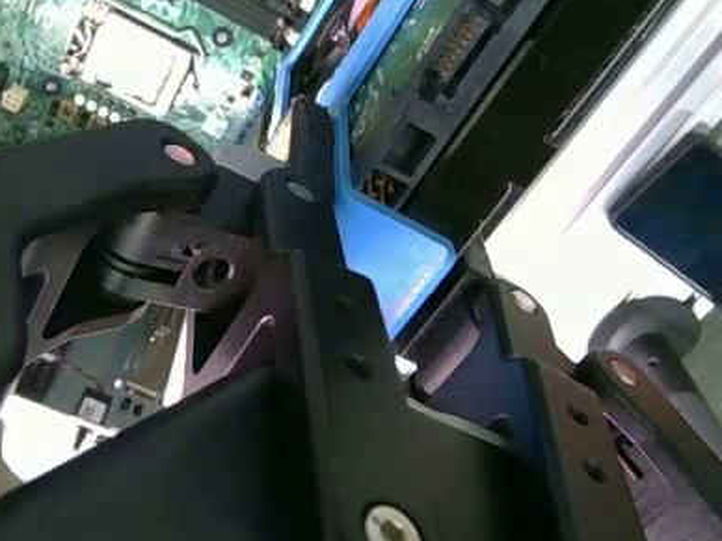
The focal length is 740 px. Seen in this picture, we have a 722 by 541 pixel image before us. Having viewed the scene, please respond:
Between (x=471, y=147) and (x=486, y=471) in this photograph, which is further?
(x=471, y=147)

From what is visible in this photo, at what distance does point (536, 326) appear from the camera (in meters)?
0.13

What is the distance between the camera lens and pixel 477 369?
0.12m

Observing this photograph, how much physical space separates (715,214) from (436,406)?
1.392 ft

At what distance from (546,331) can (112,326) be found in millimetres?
71

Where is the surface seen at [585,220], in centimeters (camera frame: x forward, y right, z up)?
(50.1, 14.9, 3.4)

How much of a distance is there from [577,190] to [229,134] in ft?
0.75

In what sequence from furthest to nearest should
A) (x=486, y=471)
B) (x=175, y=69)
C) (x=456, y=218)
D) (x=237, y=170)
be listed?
(x=175, y=69) → (x=456, y=218) → (x=237, y=170) → (x=486, y=471)

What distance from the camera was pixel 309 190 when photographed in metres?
0.12

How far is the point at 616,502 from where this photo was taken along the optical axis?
8.9 centimetres

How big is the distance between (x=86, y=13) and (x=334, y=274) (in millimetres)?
354

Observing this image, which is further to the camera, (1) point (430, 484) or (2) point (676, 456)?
(2) point (676, 456)

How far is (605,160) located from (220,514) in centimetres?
45.1

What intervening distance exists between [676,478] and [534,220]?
0.40 m

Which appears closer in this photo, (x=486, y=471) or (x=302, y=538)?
(x=302, y=538)

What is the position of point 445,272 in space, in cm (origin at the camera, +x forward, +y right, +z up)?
(13.8, 1.5, 0.0)

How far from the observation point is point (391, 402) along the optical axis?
84 mm

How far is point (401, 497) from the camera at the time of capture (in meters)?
0.07

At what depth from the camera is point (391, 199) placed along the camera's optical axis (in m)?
0.14

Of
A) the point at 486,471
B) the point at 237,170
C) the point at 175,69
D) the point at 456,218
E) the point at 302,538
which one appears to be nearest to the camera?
the point at 302,538

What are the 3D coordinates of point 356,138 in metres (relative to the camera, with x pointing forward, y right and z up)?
(0.151, -0.001, 0.027)

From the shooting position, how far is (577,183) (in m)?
0.48

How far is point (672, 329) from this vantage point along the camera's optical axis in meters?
0.55
